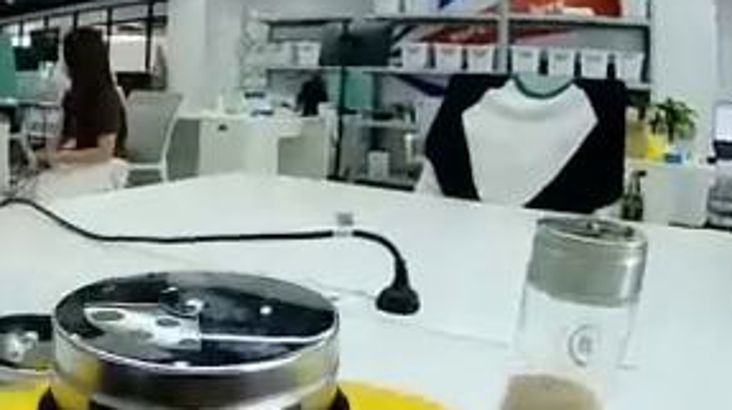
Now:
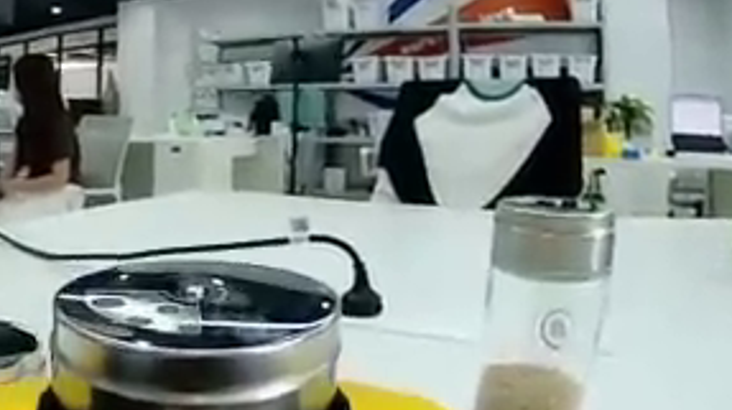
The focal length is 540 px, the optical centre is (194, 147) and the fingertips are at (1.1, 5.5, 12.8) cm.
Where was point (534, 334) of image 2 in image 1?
[561, 349]
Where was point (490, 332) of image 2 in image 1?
[521, 342]
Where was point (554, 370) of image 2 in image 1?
[578, 385]
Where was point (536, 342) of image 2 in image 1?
[563, 356]
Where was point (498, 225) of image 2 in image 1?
[536, 244]
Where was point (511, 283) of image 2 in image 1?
[543, 301]
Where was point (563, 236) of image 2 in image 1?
[596, 262]
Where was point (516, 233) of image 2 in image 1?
[553, 255]
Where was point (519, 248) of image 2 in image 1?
[553, 270]
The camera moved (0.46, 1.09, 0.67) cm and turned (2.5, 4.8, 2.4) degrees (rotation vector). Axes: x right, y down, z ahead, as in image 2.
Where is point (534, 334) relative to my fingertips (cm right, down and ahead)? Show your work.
Same point in image 1: (561, 349)
Lens distortion: too large to triangulate
Depth by eye ≈ 16.6 cm
Right of the camera ≈ 12.9 cm
Down from the camera ≈ 7.1 cm
Offset = (right, down, depth) − fingertips = (12.9, 7.1, 16.6) − (1.1, 5.5, 12.8) = (11.8, 1.6, 3.8) cm
If I closed now, would that point be between the fingertips? no
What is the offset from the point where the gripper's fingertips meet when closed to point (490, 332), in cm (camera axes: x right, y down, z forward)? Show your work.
Same point in image 1: (521, 342)
Lens distortion: too large to triangulate
Depth by eye ≈ 18.5 cm
Right of the camera ≈ 12.0 cm
Down from the camera ≈ 7.5 cm
Offset = (right, down, depth) − fingertips = (12.0, 7.5, 18.5) − (1.1, 5.5, 12.8) = (10.9, 2.0, 5.7) cm
If I closed now, would that point be between the fingertips? no
